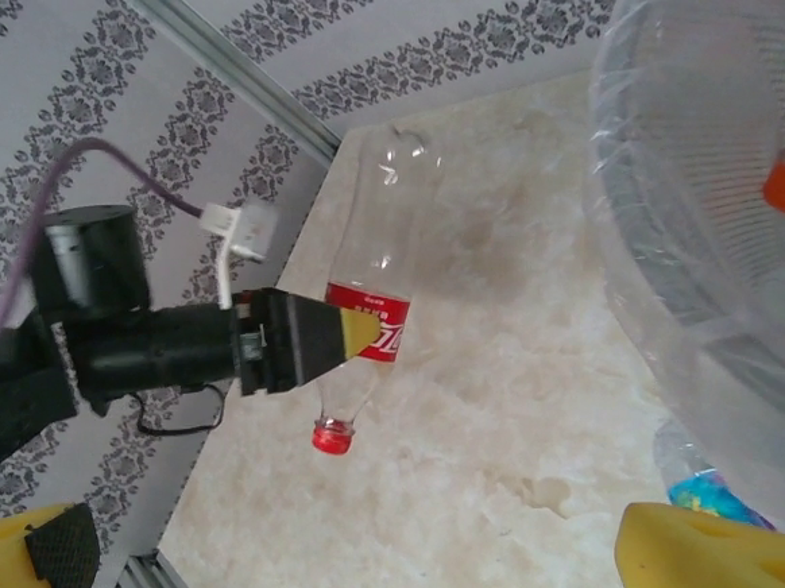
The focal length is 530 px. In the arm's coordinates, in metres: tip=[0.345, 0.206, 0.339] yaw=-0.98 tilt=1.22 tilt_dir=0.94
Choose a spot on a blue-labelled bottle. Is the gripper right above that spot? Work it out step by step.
Blue-labelled bottle: at (715, 494)
Spot straight below the gripper: below the picture
Error right in the picture: about 0.018 m
Error up in the picture: about 0.063 m
Picture right, in the arm's axes = (cos(yaw), sin(yaw)) = (cos(-0.98), sin(-0.98)) = (0.557, -0.830)
Picture up, in the arm's axes = (-sin(yaw), cos(yaw)) = (0.830, 0.557)
Move = error right * picture right + error up * picture up = 0.018 * (0.557, -0.830) + 0.063 * (0.830, 0.557) = (0.062, 0.020) m
New position = tip + move = (0.345, 0.206) + (0.062, 0.020) = (0.407, 0.226) m
Distance to move = sqrt(0.062^2 + 0.020^2) = 0.065 m
Lined up (within 0.02 m)? 0.065 >= 0.02, so no
